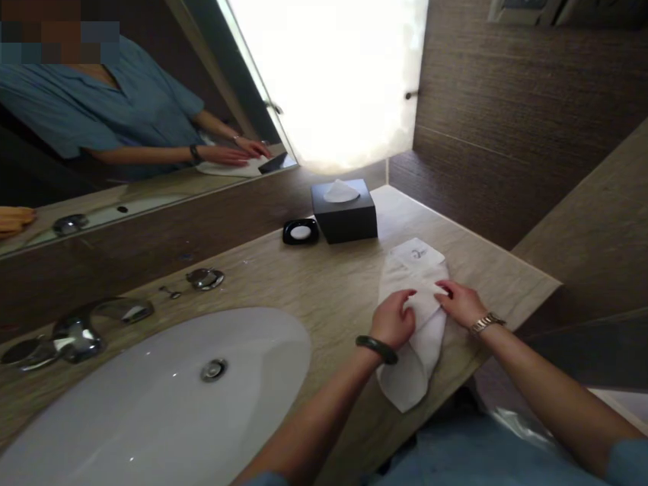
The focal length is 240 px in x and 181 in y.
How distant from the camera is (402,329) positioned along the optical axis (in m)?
0.348

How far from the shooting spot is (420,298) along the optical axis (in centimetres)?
46.1

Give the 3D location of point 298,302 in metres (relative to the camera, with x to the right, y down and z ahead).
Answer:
(-0.045, 0.159, 0.536)

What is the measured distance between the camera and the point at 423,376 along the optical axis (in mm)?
379

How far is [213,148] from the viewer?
87.4 cm

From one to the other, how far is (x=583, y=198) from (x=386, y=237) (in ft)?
1.367

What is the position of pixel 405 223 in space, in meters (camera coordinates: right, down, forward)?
(0.227, -0.072, 0.642)

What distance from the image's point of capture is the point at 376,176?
0.731m

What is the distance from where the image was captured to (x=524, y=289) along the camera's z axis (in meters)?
0.443

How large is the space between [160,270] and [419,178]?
2.246 feet

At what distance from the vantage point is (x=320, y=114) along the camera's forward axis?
1.435ft

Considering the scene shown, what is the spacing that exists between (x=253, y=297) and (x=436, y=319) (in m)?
0.390

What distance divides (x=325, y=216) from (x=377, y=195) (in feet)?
0.948

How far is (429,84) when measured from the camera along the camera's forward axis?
0.389 m

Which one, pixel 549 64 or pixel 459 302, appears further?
pixel 459 302

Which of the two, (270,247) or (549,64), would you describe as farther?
(270,247)

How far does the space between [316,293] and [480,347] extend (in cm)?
35.0

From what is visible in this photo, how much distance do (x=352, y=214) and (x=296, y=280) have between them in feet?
0.769

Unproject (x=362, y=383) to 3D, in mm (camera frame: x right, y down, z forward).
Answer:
(51, 229, 312)

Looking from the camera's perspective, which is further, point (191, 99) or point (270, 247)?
point (191, 99)

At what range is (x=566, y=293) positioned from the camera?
0.444 m

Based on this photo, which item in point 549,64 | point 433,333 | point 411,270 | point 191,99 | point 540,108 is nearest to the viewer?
point 549,64

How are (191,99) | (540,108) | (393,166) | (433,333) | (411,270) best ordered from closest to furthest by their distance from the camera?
1. (540,108)
2. (433,333)
3. (411,270)
4. (393,166)
5. (191,99)
